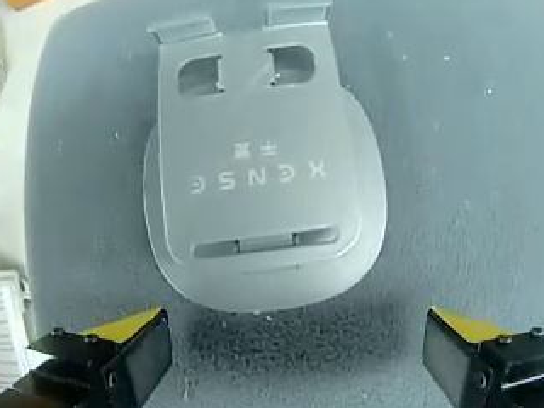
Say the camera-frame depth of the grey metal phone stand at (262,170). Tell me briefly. I'd say 10.7cm.
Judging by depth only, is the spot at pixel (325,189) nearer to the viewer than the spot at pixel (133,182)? Yes
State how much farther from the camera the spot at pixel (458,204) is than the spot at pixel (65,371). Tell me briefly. Around 5.7cm, I think.
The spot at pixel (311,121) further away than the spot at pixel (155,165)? No
